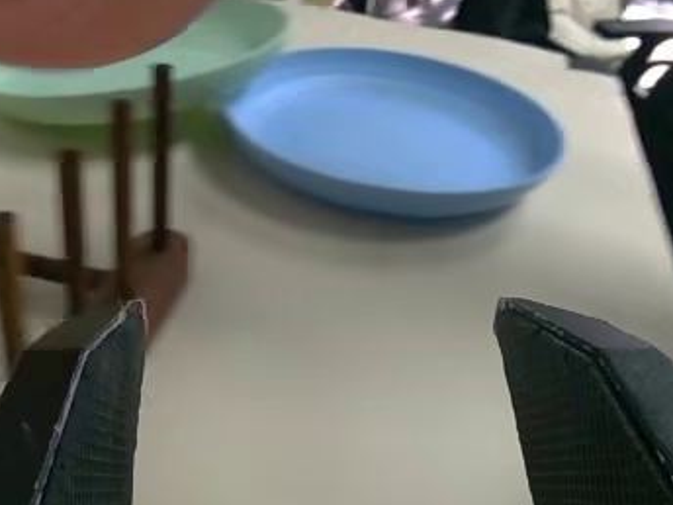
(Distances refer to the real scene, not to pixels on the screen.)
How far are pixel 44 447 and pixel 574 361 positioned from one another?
54mm

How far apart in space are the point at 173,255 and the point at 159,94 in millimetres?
67

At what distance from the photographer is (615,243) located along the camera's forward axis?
1.404 ft

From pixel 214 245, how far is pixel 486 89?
258 mm

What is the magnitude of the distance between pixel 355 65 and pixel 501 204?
0.602ft

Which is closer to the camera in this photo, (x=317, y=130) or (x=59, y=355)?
(x=59, y=355)

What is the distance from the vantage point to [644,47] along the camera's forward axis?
1.241 m

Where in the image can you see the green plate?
[122,79]

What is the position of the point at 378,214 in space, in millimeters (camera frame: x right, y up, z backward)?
(21, 20, -411)

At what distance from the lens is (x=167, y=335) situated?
30.4cm

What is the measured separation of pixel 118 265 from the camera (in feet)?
0.923

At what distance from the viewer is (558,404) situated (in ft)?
0.291

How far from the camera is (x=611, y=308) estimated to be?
14.84 inches

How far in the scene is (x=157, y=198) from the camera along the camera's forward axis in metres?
0.311

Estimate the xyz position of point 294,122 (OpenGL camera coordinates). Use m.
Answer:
(-0.026, 0.080, -0.480)

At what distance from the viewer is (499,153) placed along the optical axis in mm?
495
